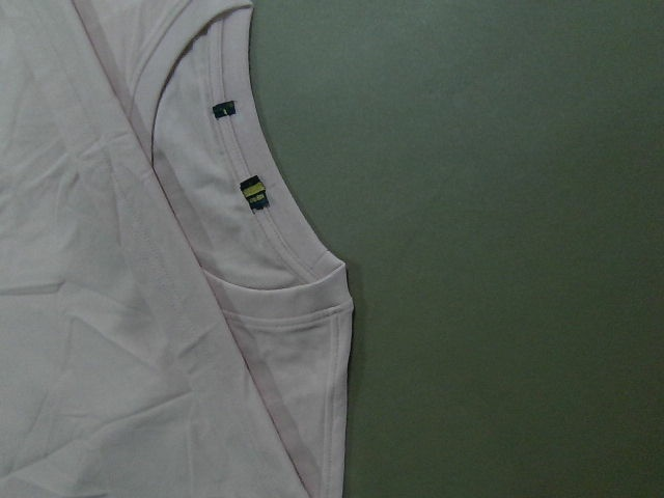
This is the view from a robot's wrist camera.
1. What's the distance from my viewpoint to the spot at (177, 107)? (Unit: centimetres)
27.4 centimetres
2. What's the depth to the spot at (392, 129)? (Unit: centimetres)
25.2 centimetres
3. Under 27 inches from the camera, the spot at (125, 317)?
Yes
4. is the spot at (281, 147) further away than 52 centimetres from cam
No
